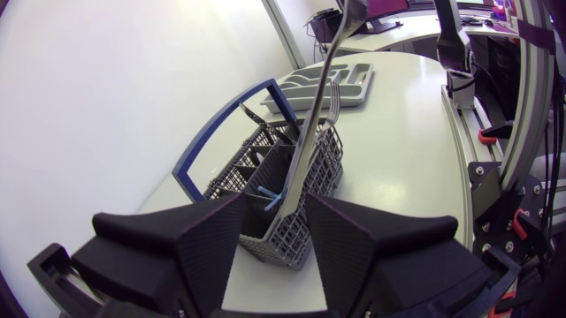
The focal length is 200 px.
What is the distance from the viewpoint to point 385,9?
1.033m

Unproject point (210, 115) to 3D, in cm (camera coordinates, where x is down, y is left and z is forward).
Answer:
(-13.6, 29.9, 90.1)

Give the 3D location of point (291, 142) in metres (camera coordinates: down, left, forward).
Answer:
(-0.002, -0.026, 0.316)

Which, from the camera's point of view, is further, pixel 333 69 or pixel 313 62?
pixel 313 62

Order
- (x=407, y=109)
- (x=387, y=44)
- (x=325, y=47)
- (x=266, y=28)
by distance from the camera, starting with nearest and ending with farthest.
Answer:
(x=407, y=109), (x=387, y=44), (x=266, y=28), (x=325, y=47)

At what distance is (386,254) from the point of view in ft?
0.121

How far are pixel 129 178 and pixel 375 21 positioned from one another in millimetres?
1792

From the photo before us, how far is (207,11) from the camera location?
0.842m

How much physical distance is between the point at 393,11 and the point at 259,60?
3.577ft

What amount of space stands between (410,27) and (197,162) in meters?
1.539

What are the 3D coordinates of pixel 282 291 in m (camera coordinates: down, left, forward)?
(0.213, -0.011, 0.232)

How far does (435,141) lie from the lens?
0.303 metres

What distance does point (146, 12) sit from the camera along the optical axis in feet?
1.951

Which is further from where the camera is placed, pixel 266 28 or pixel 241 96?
pixel 266 28

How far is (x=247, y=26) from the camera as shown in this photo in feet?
3.496

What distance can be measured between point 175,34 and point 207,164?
611 millimetres

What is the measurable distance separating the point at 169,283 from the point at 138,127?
785 mm

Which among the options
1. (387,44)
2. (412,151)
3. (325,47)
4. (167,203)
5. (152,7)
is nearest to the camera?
(412,151)

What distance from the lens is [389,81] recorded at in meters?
0.551

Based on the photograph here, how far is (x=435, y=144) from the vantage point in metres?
0.299

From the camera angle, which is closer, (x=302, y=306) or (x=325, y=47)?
(x=302, y=306)

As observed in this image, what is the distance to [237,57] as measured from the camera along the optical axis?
3.336ft

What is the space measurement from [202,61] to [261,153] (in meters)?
0.716
